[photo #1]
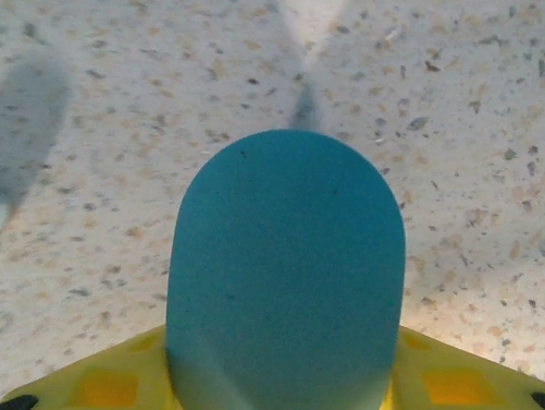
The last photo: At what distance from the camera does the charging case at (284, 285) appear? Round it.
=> ~7 centimeters
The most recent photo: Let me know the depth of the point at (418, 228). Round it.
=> ~10 centimeters
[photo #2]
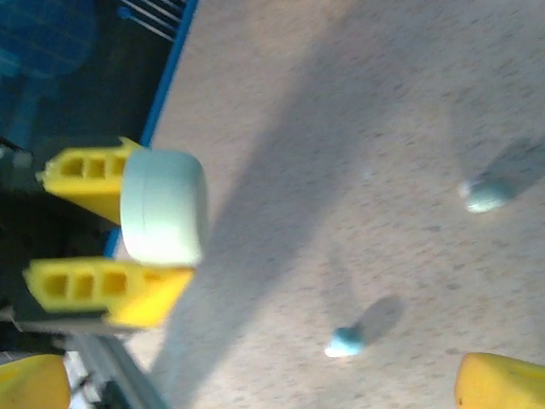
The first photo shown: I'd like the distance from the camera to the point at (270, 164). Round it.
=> ~7 centimeters
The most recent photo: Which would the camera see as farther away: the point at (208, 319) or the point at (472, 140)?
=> The point at (208, 319)
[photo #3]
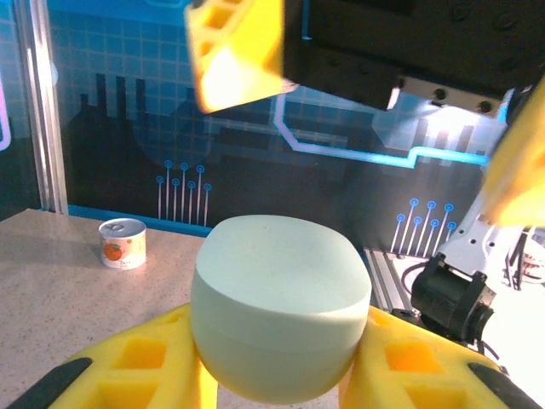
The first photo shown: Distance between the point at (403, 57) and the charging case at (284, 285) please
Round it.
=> ~6 centimeters
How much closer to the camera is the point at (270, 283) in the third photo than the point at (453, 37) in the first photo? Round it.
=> 3 centimeters
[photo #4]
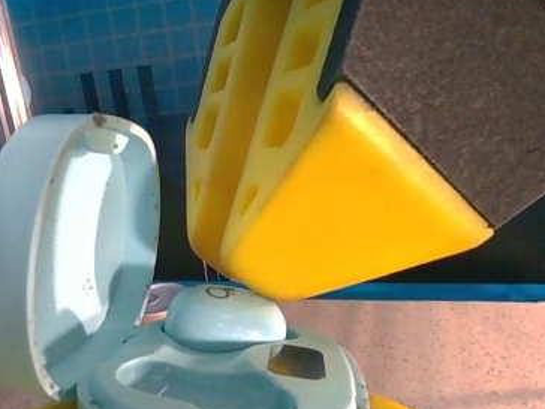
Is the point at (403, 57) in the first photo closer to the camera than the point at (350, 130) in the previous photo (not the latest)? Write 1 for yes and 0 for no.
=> 1
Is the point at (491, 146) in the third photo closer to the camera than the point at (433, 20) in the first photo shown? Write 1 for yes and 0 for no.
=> 0
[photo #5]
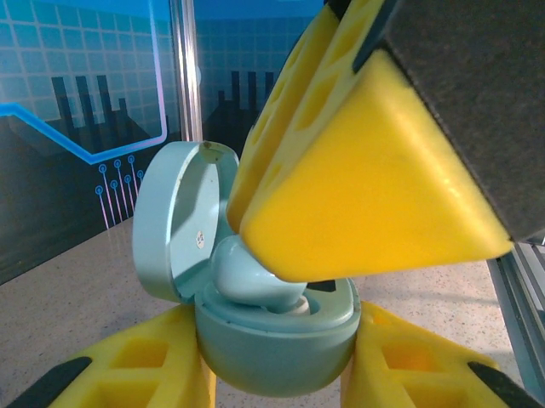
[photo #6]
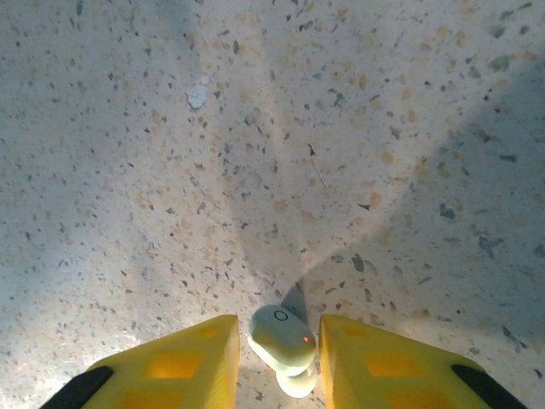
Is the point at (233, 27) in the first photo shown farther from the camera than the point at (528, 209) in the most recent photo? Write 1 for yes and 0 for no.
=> 1
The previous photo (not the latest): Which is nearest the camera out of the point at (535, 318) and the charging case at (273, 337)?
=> The charging case at (273, 337)
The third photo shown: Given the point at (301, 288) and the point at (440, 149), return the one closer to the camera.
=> The point at (301, 288)
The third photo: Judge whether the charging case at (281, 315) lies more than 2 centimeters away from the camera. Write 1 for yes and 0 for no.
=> 1
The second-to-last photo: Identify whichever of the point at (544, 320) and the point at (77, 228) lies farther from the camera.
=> The point at (77, 228)
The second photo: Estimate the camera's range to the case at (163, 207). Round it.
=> ~14 centimeters
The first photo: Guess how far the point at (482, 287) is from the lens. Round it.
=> ~10 centimeters
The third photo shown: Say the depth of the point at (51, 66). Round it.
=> ~67 centimeters
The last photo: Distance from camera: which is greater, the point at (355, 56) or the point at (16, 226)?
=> The point at (16, 226)
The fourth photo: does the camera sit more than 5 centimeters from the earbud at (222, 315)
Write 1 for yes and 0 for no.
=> 1
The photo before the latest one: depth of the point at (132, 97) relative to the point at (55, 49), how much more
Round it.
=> ~15 centimeters
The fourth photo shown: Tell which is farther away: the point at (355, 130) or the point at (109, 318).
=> The point at (109, 318)
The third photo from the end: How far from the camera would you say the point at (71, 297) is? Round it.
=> ~9 centimeters
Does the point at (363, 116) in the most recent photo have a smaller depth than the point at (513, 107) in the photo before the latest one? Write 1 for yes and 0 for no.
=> 0
